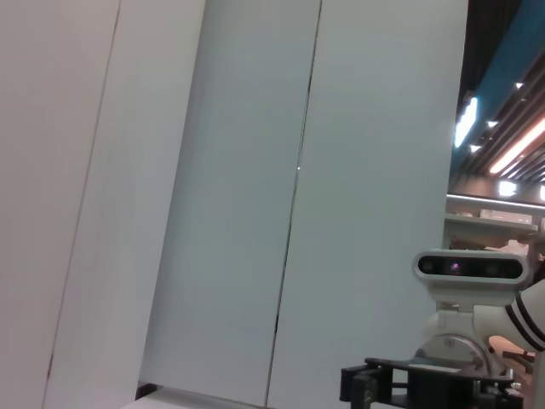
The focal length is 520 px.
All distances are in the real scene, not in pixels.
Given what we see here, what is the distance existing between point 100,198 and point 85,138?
0.440 ft

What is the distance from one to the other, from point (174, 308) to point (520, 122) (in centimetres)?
487.2

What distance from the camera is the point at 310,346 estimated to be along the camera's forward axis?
4.268 ft

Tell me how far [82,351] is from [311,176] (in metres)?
0.669

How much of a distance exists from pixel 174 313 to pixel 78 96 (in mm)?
660

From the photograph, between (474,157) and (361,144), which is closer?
(361,144)

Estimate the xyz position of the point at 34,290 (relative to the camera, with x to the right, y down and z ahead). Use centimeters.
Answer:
(-41.3, 14.8, 93.1)

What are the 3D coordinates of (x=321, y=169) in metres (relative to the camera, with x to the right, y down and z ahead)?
(0.139, -0.096, 1.321)

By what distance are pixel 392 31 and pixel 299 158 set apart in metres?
0.393

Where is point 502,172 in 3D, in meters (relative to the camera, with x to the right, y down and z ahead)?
(2.829, -0.411, 6.280)

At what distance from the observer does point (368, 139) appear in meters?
1.302

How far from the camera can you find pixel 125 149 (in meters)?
1.113

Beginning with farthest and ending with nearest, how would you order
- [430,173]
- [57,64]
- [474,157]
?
[474,157], [430,173], [57,64]

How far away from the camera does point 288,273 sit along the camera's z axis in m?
1.324

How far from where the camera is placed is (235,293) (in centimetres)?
135.1

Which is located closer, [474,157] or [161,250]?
[161,250]

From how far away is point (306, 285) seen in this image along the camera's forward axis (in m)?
1.312

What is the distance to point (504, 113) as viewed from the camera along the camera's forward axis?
523.9 cm

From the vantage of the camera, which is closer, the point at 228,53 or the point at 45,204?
the point at 45,204

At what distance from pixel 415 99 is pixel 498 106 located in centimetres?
441.7

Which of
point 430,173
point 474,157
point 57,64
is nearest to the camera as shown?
point 57,64

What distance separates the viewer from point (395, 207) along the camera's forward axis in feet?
4.193

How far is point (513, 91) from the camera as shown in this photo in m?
4.755
